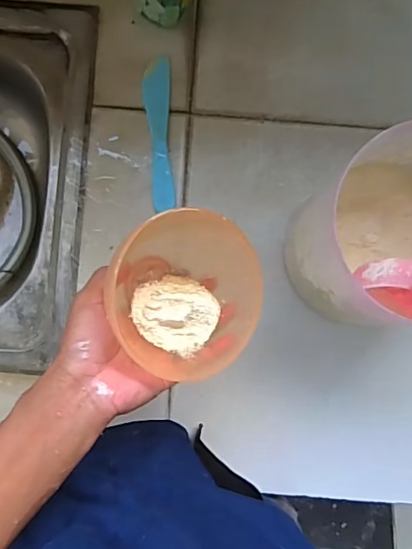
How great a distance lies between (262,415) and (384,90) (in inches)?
14.80

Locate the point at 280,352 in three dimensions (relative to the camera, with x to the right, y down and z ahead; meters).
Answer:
(0.078, 0.085, 0.535)

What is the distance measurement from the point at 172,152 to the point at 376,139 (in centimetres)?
21.2

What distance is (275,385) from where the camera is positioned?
1.747ft

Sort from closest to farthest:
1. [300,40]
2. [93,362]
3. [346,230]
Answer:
1. [93,362]
2. [346,230]
3. [300,40]

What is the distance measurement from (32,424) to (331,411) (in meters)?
0.336

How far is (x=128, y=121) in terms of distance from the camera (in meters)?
0.535

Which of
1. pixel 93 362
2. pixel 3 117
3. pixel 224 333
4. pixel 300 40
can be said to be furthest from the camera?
pixel 3 117

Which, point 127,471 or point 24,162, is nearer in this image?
point 127,471

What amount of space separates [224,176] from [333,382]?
24.9 centimetres

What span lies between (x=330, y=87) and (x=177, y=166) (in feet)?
0.614

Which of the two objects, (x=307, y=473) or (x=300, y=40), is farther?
(x=300, y=40)

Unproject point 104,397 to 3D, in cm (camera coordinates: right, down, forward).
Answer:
(-7.1, 8.6, 32.9)

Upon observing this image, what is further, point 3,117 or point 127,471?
point 3,117

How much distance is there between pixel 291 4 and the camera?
574 mm

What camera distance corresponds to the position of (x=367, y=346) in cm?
53.6

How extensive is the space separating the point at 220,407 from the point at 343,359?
0.458ft

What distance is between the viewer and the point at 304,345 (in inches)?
21.09

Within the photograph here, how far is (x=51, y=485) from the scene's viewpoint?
0.317 meters

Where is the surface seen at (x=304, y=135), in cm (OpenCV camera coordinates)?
(10.4, -14.9, 55.8)

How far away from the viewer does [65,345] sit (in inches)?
13.15

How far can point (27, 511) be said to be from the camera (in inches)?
12.28

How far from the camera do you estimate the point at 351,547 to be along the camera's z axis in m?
1.316
